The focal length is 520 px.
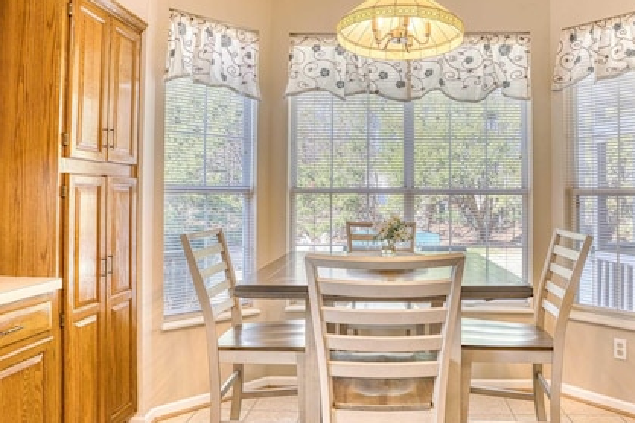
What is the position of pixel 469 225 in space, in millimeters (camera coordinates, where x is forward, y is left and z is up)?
(3349, -1010, -95)

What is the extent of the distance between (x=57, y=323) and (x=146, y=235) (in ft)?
2.53

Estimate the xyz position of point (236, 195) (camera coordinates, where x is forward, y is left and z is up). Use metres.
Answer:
(3.37, 0.51, 0.11)

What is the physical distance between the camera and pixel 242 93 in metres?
3.23

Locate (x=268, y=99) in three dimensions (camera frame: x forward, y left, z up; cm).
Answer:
(344, 31, 74)

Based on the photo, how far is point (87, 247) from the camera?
2.37m

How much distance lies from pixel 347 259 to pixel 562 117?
7.28 feet

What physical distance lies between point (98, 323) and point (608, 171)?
113 inches

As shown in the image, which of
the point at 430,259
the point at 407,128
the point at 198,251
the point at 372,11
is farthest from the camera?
the point at 407,128

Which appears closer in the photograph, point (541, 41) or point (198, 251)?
point (198, 251)

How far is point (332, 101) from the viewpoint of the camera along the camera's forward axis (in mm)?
3419

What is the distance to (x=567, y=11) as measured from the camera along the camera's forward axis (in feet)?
10.2

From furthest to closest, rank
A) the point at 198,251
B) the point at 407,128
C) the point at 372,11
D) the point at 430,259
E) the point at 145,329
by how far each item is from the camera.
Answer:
the point at 407,128
the point at 145,329
the point at 198,251
the point at 372,11
the point at 430,259

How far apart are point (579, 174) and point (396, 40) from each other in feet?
5.18

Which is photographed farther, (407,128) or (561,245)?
(407,128)

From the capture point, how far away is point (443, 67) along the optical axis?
3218 millimetres

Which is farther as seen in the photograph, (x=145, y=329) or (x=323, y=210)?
(x=323, y=210)

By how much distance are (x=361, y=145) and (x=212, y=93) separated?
1.00 metres

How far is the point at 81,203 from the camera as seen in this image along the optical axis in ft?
7.57

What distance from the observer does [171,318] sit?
3.05m

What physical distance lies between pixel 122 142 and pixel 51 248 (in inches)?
27.2

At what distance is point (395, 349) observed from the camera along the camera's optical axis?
164 centimetres

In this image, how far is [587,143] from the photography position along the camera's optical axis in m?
3.04
